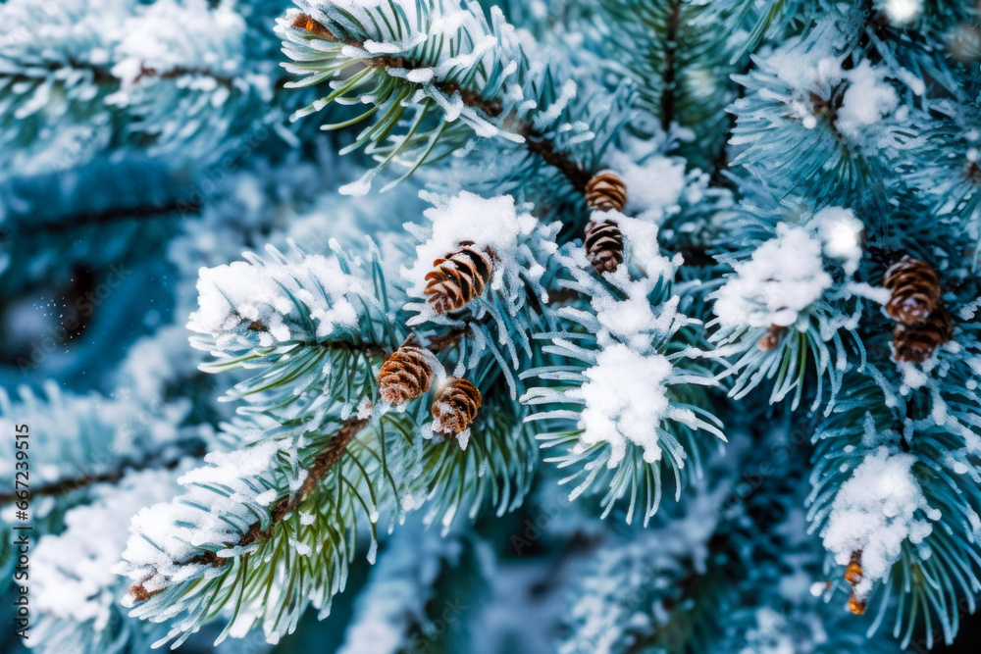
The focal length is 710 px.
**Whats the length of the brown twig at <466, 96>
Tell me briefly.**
Probably 14.8 centimeters.

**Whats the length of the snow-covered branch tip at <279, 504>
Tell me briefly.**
Probably 12.7 centimeters.

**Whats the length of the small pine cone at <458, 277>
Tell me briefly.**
Probably 3.1 centimeters.

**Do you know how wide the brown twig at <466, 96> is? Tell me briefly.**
0.6 centimeters, roughly.

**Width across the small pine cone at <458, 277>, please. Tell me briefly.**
roughly 2.0 centimeters

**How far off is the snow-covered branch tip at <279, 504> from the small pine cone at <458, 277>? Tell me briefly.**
approx 12.2 centimeters

